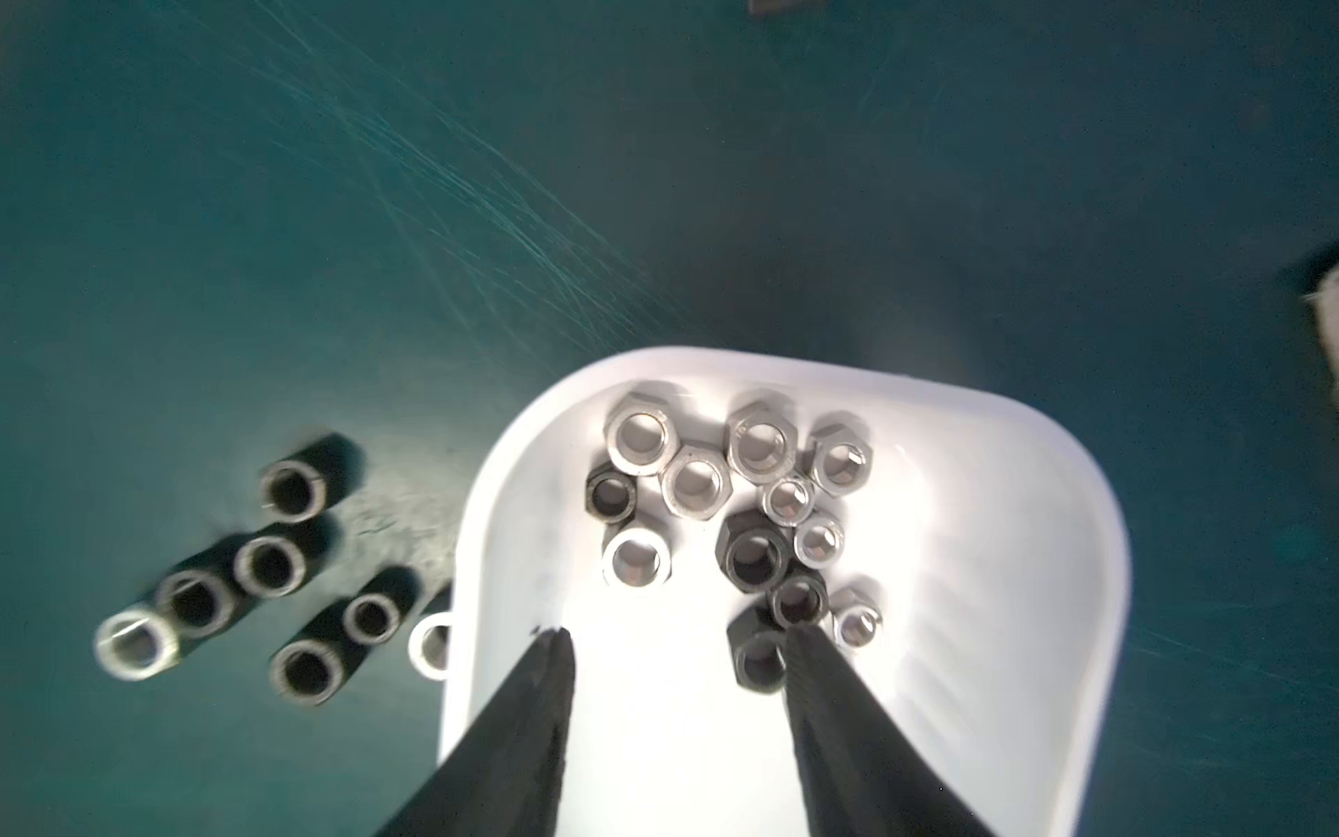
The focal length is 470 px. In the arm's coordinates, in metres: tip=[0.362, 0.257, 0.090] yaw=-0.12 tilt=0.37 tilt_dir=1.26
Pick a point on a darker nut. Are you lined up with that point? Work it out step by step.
Darker nut: at (755, 556)
Where the gripper would land: (655, 547)
Offset right in the picture ≈ 0.037 m
Offset up in the picture ≈ -0.007 m
Picture right, in the arm's axes = (cos(yaw), sin(yaw)) = (cos(-0.12), sin(-0.12)) = (0.993, -0.120)
Picture up, in the arm's axes = (-sin(yaw), cos(yaw)) = (0.120, 0.993)
Move = offset right * picture right + offset up * picture up = 0.037 * (0.993, -0.120) + (-0.007) * (0.120, 0.993) = (0.036, -0.011) m
Goal = tip + move = (0.362, 0.257) + (0.036, -0.011) = (0.398, 0.246) m
Length of the move = sqrt(0.036^2 + (-0.011)^2) = 0.038 m
Lined up (within 0.02 m)? 0.038 >= 0.02, so no
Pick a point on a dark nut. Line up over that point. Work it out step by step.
Dark nut: at (611, 489)
Where the gripper would land: (655, 547)
Offset right in the picture ≈ -0.015 m
Offset up in the picture ≈ 0.017 m
Picture right, in the arm's axes = (cos(yaw), sin(yaw)) = (cos(-0.12), sin(-0.12)) = (0.993, -0.120)
Picture up, in the arm's axes = (-sin(yaw), cos(yaw)) = (0.120, 0.993)
Move = offset right * picture right + offset up * picture up = -0.015 * (0.993, -0.120) + 0.017 * (0.120, 0.993) = (-0.013, 0.019) m
Goal = tip + move = (0.362, 0.257) + (-0.013, 0.019) = (0.349, 0.276) m
Length of the move = sqrt((-0.013)^2 + 0.019^2) = 0.023 m
Already lined up (within 0.02 m)? 0.023 >= 0.02, so no
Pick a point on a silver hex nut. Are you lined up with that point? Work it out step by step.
Silver hex nut: at (694, 486)
Where the gripper would land: (655, 547)
Offset right in the picture ≈ 0.014 m
Offset up in the picture ≈ 0.019 m
Picture right, in the arm's axes = (cos(yaw), sin(yaw)) = (cos(-0.12), sin(-0.12)) = (0.993, -0.120)
Picture up, in the arm's axes = (-sin(yaw), cos(yaw)) = (0.120, 0.993)
Move = offset right * picture right + offset up * picture up = 0.014 * (0.993, -0.120) + 0.019 * (0.120, 0.993) = (0.016, 0.017) m
Goal = tip + move = (0.362, 0.257) + (0.016, 0.017) = (0.378, 0.274) m
Length of the move = sqrt(0.016^2 + 0.017^2) = 0.023 m
Lined up (within 0.02 m)? 0.023 >= 0.02, so no
